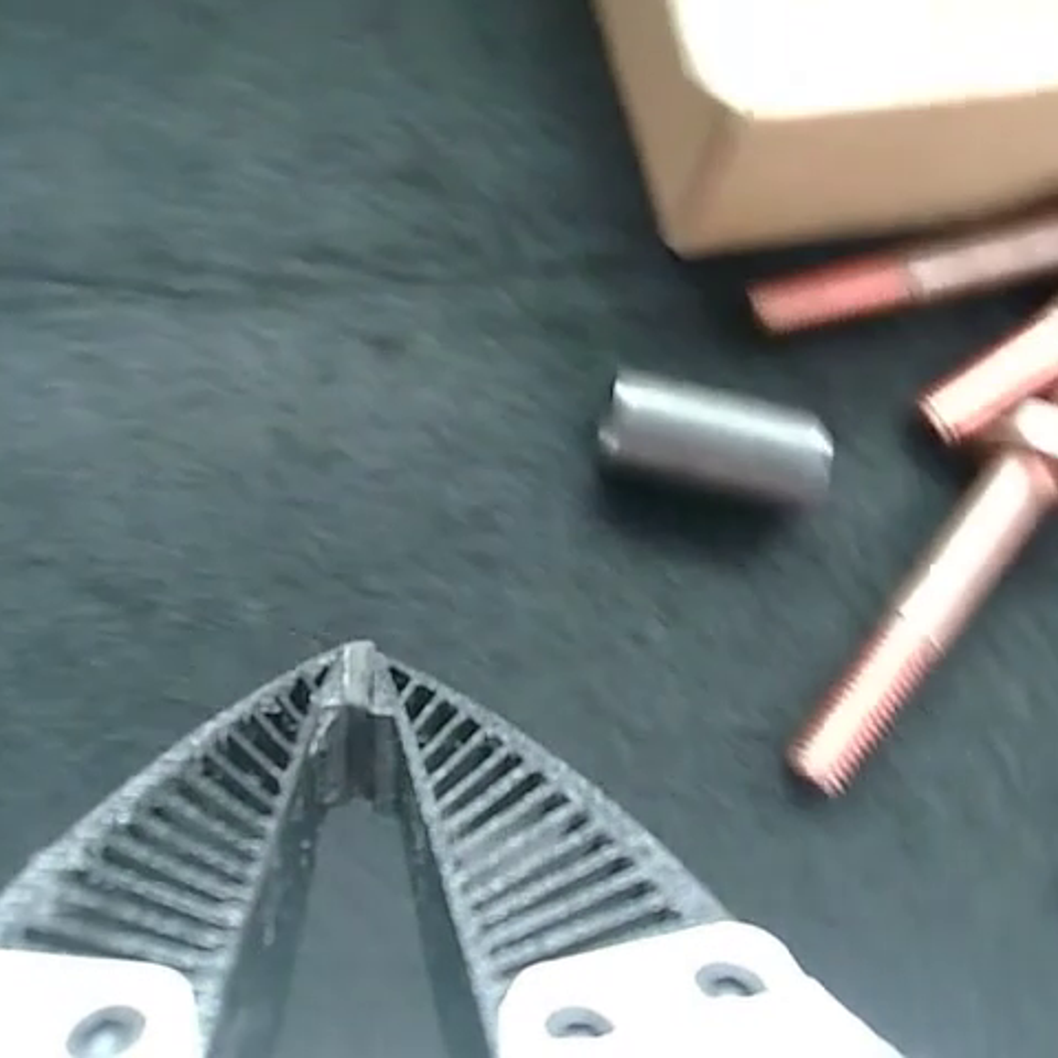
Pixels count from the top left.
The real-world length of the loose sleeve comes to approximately 0.04 m.
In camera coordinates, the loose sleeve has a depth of 0.15 m.
